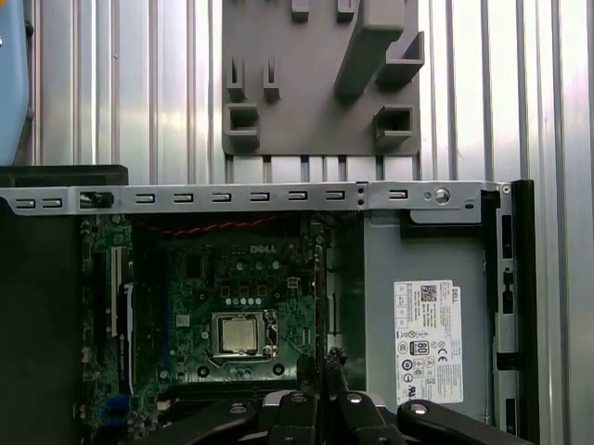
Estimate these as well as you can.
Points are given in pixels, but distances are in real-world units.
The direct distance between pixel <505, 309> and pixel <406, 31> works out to 30.6cm.
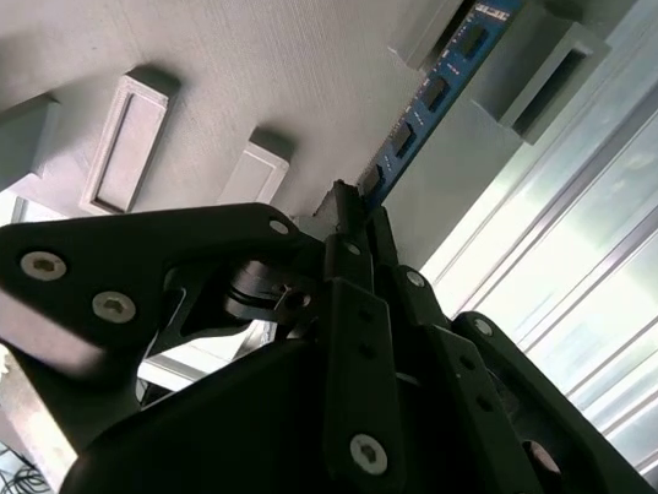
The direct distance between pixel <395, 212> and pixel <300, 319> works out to 10.3cm.
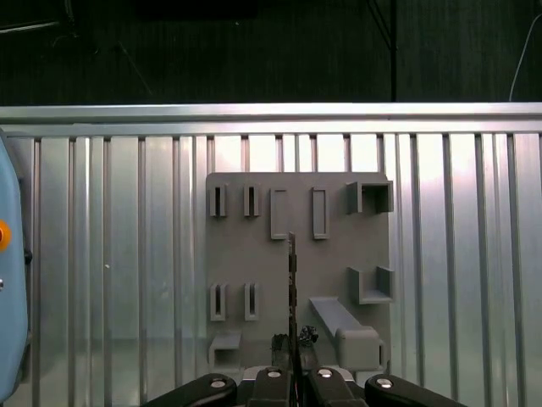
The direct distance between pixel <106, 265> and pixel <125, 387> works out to 13.8cm.
